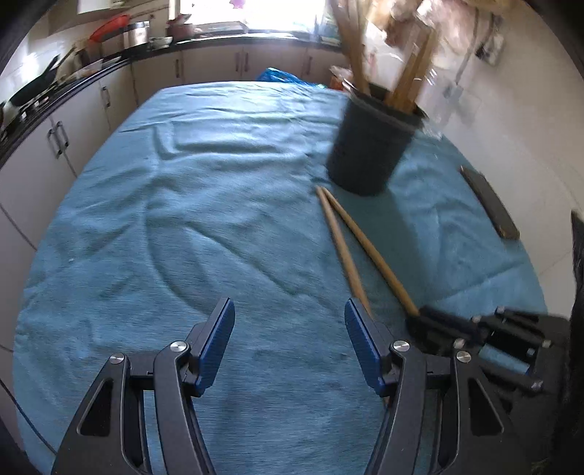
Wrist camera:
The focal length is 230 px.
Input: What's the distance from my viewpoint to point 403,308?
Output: 15.6 cm
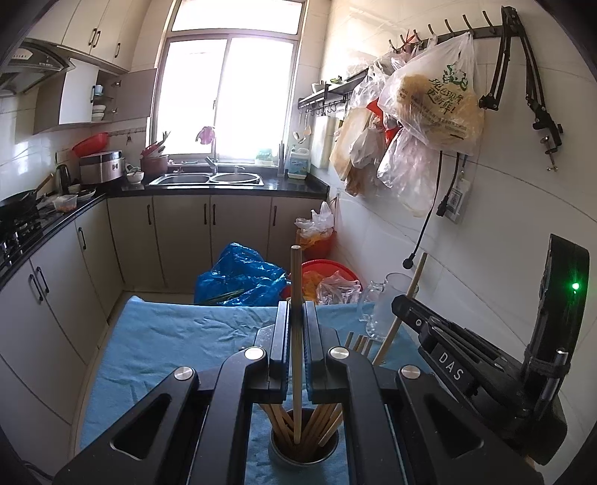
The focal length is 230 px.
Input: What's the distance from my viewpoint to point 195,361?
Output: 37.4 cm
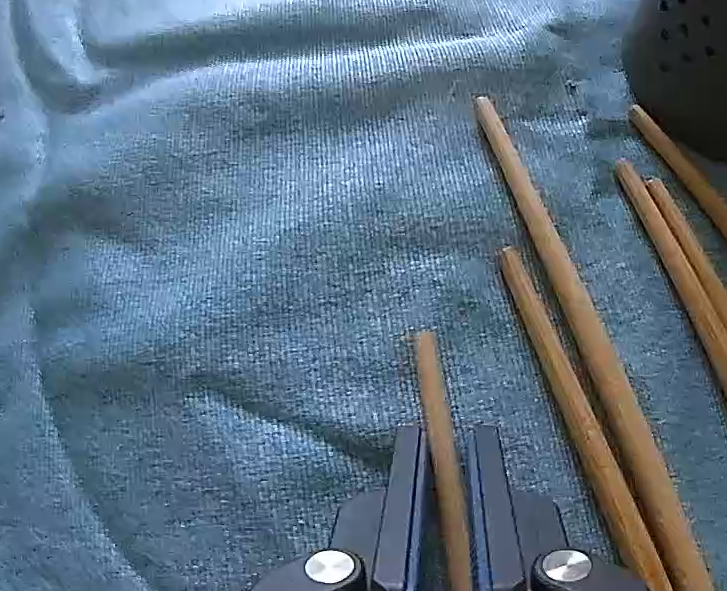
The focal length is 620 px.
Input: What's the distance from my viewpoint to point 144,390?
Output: 14.0 cm
